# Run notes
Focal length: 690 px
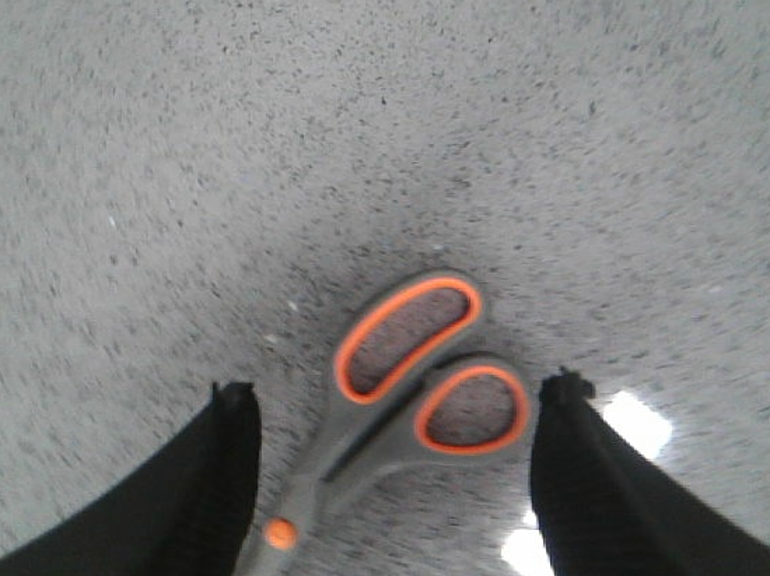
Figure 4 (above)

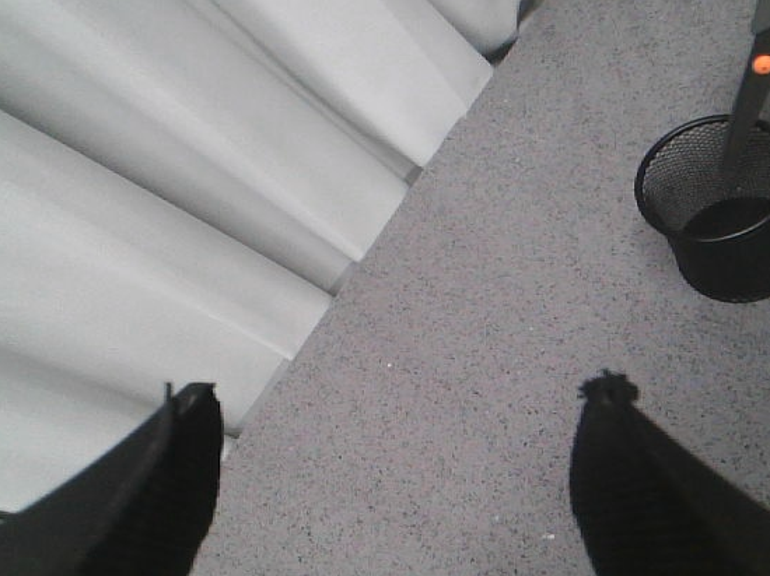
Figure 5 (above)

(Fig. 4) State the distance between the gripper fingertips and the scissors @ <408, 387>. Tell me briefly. The scissors @ <408, 387> are located 157mm from the end effector's fingertips.
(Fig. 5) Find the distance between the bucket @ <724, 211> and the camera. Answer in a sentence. Relative to the camera, the bucket @ <724, 211> sits at a depth of 495mm.
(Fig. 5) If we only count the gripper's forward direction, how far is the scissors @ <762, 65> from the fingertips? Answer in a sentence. The axial distance from the jaws to the scissors @ <762, 65> is 253mm.
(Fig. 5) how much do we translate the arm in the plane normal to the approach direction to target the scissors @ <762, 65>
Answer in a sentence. Aligning the claw with the scissors @ <762, 65> in the gripper's frame takes 183mm right and 32mm up.
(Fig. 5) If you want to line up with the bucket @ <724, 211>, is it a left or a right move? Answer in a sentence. Horizontally, the bucket @ <724, 211> is offset from the gripper to the right.
